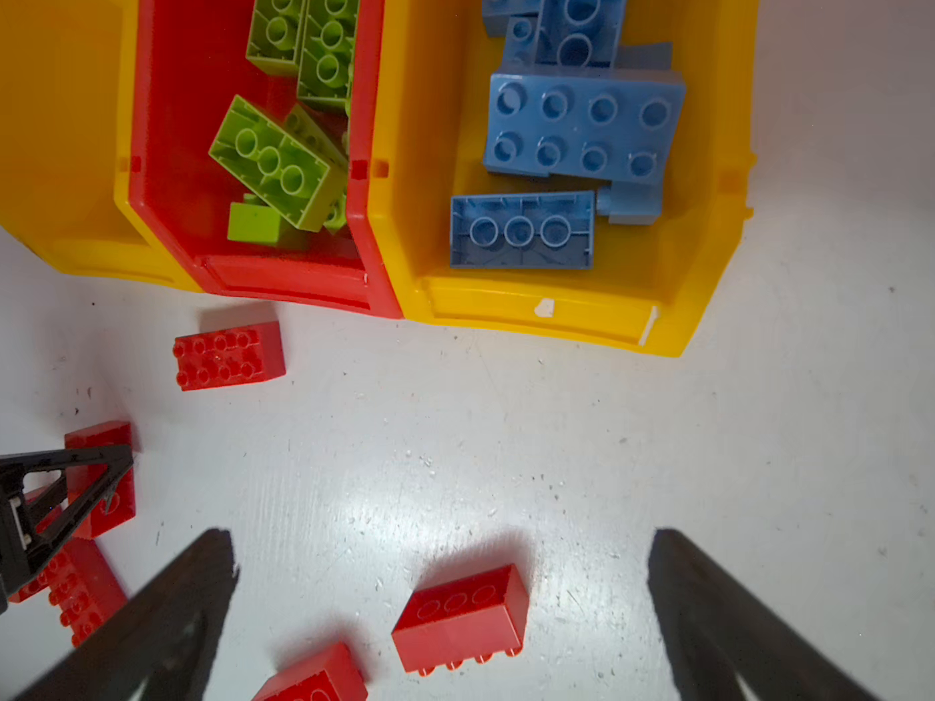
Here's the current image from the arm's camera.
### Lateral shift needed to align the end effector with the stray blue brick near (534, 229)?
Right 4.7 centimeters.

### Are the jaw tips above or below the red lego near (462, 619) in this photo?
Above.

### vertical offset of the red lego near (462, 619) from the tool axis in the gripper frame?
Down 13.4 centimeters.

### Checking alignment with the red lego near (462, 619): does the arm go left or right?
Right.

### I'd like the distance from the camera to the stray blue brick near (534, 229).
20.3 centimeters.

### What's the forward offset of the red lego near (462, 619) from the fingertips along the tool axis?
6.4 centimeters.

